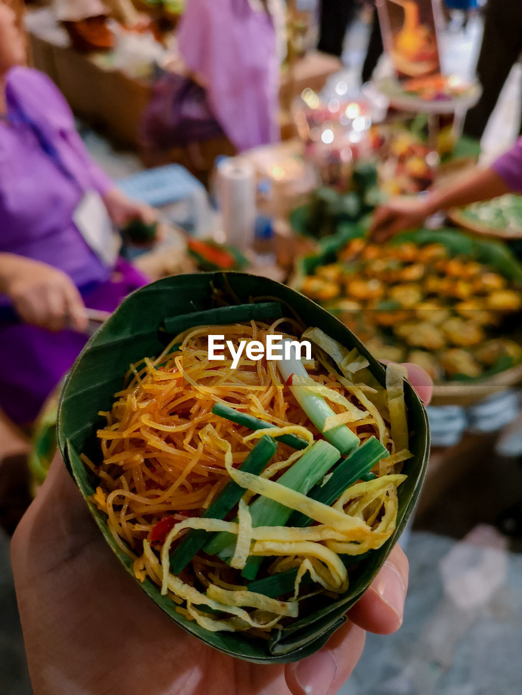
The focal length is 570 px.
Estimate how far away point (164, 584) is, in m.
0.159
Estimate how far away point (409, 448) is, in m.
0.182
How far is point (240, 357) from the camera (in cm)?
18.1
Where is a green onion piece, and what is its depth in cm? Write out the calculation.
Location: (222, 504)
Endpoints: (171, 570), (272, 439)
Apparent size = sqrt((272 - 171)^2 + (570 - 439)^2) = 165 px
True size ≈ 4.6 cm
Distance = focal length * true size / apparent size = 570 * 4.6 / 165 = 15.9 cm
